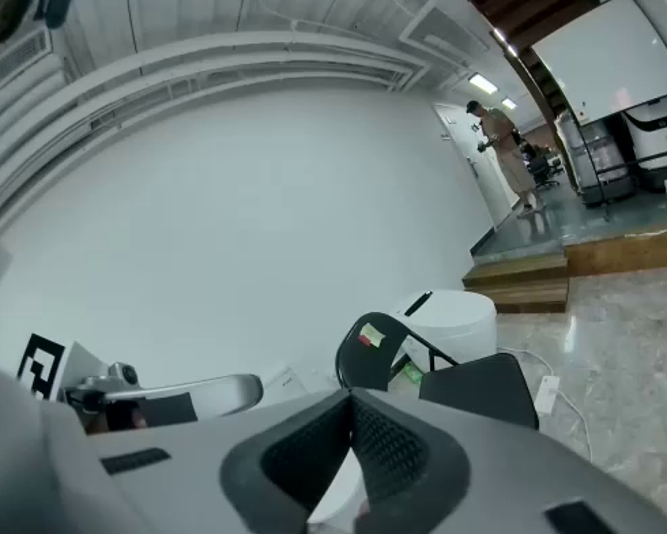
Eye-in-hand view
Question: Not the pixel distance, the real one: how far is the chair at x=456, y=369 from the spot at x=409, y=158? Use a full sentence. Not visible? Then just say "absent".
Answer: The distance of the chair at x=456, y=369 from the spot at x=409, y=158 is about 6.8 feet.

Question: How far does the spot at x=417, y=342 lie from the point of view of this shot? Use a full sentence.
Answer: The camera sees the spot at x=417, y=342 at a depth of 3.7 feet.

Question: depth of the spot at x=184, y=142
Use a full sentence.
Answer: The distance between the lens and the spot at x=184, y=142 is 3.9 feet.

